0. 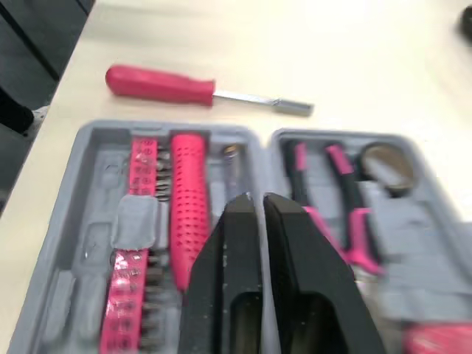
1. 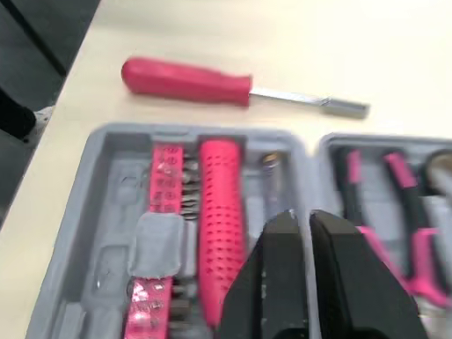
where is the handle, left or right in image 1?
left

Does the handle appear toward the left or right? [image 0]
left

